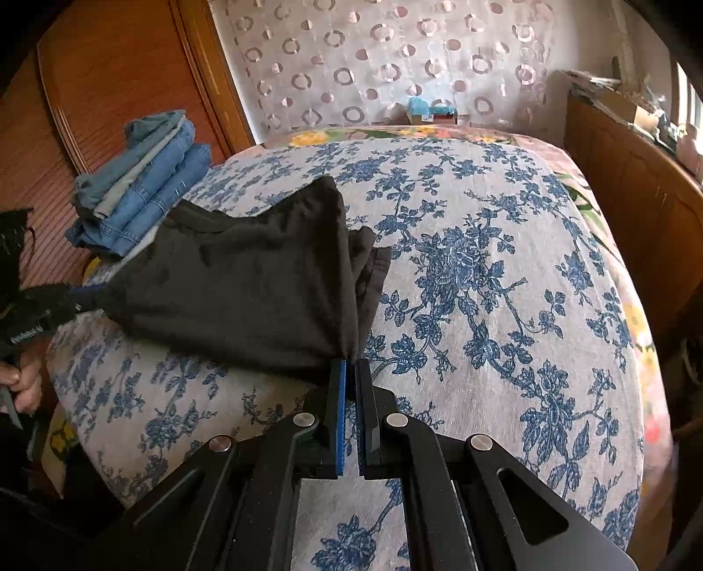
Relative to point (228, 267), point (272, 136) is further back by 66 in.
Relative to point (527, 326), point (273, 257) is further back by 2 in.
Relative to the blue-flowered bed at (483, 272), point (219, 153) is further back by 37 in.
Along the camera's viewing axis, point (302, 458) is 3 in out.
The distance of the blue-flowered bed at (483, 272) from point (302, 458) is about 6 in.
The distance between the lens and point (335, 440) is 3 in.
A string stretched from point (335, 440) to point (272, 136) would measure 93 in.
